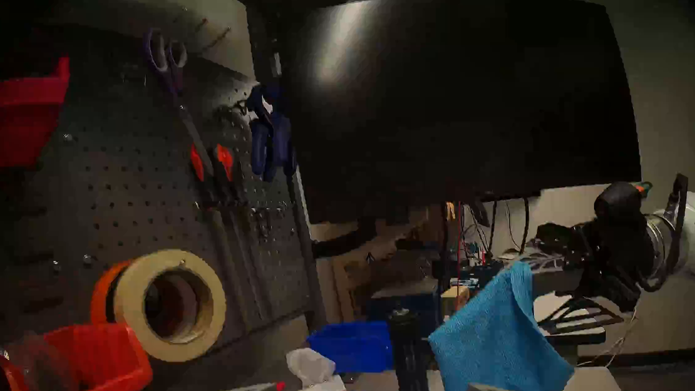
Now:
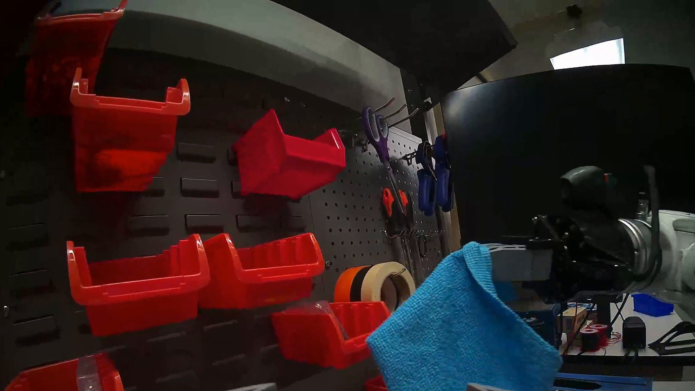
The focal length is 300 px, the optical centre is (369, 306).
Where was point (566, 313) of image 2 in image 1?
[447, 294]
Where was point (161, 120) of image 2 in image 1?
out of view
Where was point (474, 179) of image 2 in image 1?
[319, 130]
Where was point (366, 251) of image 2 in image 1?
[162, 234]
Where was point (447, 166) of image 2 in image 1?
[285, 113]
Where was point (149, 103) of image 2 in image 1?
out of view
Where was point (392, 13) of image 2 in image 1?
out of view
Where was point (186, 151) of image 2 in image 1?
out of view
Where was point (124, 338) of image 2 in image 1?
out of view
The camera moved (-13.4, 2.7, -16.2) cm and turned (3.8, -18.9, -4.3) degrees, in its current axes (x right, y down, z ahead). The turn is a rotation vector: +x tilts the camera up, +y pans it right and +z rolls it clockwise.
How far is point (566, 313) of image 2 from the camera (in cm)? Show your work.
Same point in image 1: (447, 294)
Lens distortion: too large to triangulate
Depth ≈ 97.2 cm
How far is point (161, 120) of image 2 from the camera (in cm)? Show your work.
Same point in image 1: out of view, so can't triangulate
Depth ≈ 21.9 cm
